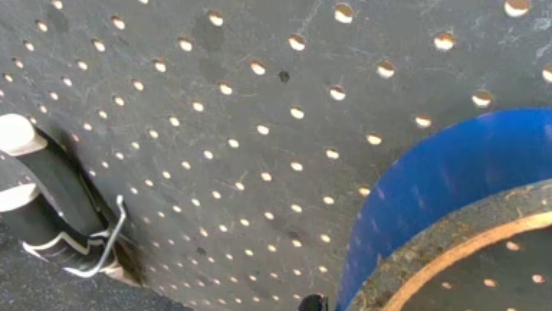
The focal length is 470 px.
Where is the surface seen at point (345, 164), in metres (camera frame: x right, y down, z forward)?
(0.024, 0.003, 0.156)

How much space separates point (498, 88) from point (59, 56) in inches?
6.44

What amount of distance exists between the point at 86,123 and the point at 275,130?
10.4cm

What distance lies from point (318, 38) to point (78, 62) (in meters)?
0.11

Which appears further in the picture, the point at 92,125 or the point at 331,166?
the point at 92,125

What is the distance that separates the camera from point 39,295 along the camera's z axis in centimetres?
36.5

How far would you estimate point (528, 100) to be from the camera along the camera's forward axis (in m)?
0.11

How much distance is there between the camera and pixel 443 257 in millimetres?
72

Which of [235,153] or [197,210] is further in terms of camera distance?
[197,210]

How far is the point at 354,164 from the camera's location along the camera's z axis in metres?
0.15

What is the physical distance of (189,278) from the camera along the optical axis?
30.4 cm

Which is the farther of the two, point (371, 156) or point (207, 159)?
point (207, 159)

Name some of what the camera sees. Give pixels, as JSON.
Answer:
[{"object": "blue tape roll", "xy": [506, 183]}]

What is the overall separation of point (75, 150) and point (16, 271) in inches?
7.16

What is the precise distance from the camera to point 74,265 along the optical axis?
240 millimetres

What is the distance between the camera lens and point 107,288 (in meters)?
0.36

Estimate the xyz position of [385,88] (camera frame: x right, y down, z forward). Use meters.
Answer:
(0.030, -0.018, 0.125)

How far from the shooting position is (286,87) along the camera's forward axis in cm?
14.5
